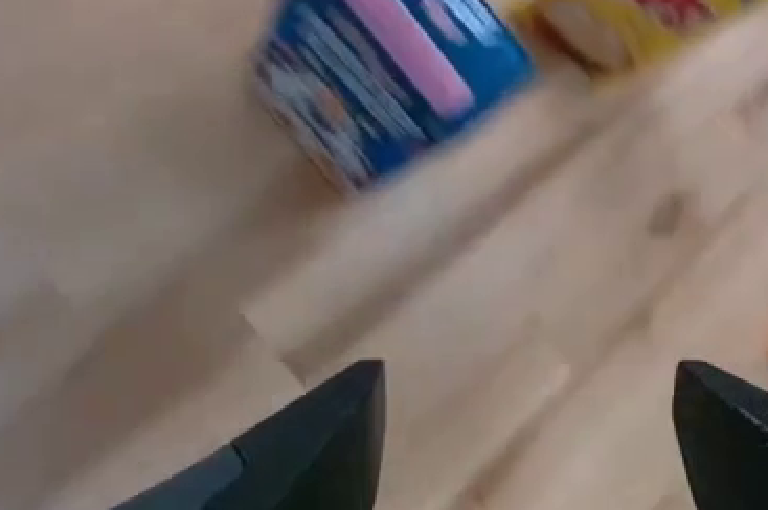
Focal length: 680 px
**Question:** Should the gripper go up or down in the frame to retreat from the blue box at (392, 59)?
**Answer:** down

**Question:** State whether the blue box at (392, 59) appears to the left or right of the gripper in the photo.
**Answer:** left

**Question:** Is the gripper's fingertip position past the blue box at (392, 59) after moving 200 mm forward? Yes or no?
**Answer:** Yes.

